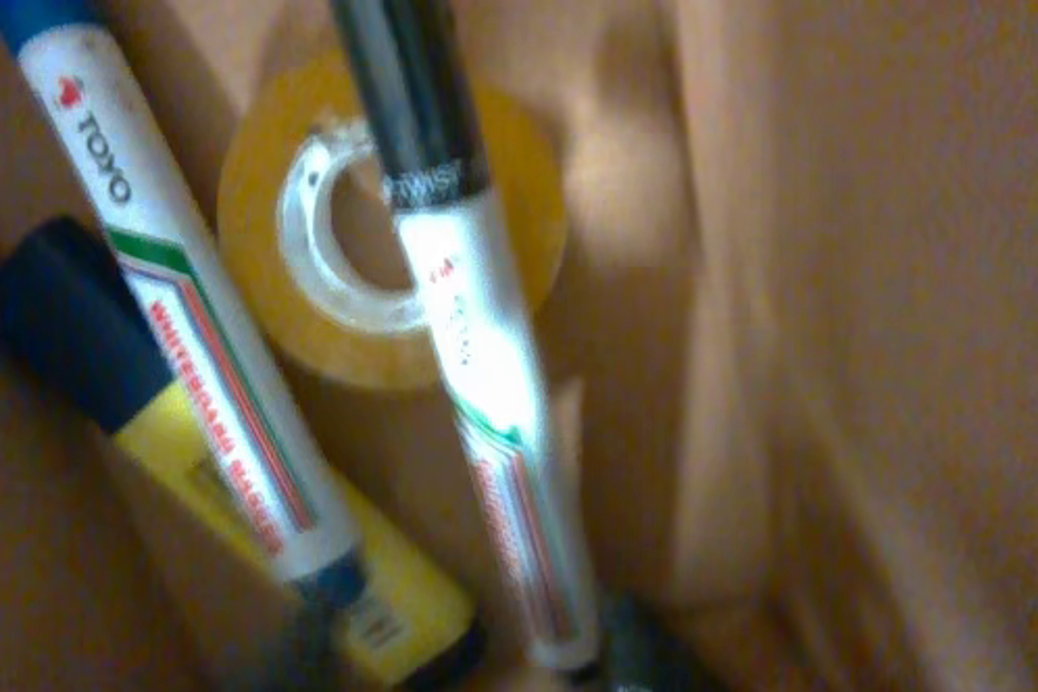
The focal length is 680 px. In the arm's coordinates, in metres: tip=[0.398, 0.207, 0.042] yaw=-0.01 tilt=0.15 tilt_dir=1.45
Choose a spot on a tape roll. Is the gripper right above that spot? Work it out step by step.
Tape roll: pixel (347, 324)
Spot straight below the gripper: (474, 474)
Gap right in the picture: about -0.022 m
Gap up in the picture: about 0.036 m
Picture right, in the arm's axes = (cos(yaw), sin(yaw)) = (cos(-0.01), sin(-0.01)) = (1.000, -0.010)
Picture up, in the arm's axes = (-sin(yaw), cos(yaw)) = (0.010, 1.000)
Move = gap right * picture right + gap up * picture up = -0.022 * (1.000, -0.010) + 0.036 * (0.010, 1.000) = (-0.022, 0.036) m
New position = tip + move = (0.398, 0.207) + (-0.022, 0.036) = (0.376, 0.243) m
Distance to move = sqrt((-0.022)^2 + 0.036^2) = 0.042 m
Lined up (within 0.02 m)? 0.042 >= 0.02, so no
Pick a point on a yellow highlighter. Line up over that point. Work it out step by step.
Yellow highlighter: pixel (55, 311)
Spot straight below the gripper: (474, 474)
Gap right in the picture: about -0.073 m
Gap up in the picture: about 0.037 m
Picture right, in the arm's axes = (cos(yaw), sin(yaw)) = (cos(-0.01), sin(-0.01)) = (1.000, -0.010)
Picture up, in the arm's axes = (-sin(yaw), cos(yaw)) = (0.010, 1.000)
Move = gap right * picture right + gap up * picture up = -0.073 * (1.000, -0.010) + 0.037 * (0.010, 1.000) = (-0.073, 0.038) m
New position = tip + move = (0.398, 0.207) + (-0.073, 0.038) = (0.325, 0.245) m
Distance to move = sqrt((-0.073)^2 + 0.038^2) = 0.082 m
Already lined up (within 0.02 m)? 0.082 >= 0.02, so no
